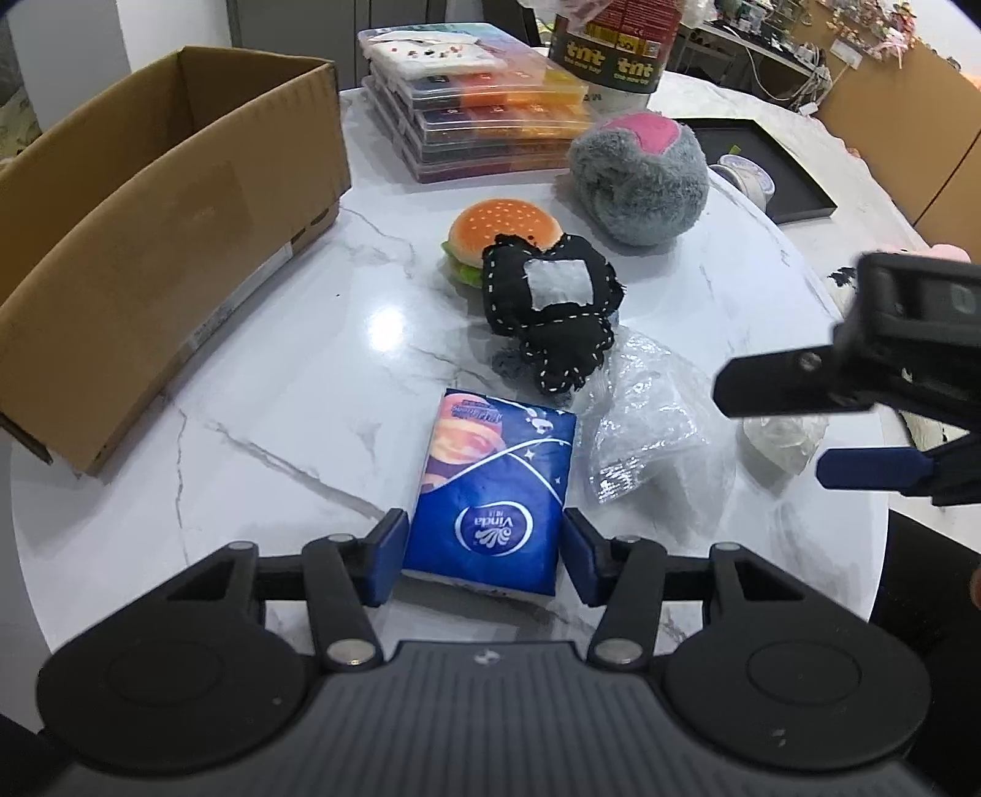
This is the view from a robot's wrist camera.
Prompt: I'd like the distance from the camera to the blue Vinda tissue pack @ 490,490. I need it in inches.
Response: 5.7 inches

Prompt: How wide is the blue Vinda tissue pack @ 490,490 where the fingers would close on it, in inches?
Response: 1.8 inches

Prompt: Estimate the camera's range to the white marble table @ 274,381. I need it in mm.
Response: 187 millimeters

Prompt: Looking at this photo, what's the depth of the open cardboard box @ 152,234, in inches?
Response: 4.9 inches

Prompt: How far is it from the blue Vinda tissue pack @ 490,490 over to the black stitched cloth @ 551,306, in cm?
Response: 7.2 centimeters

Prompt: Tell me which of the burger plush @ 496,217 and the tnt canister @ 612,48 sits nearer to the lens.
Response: the burger plush

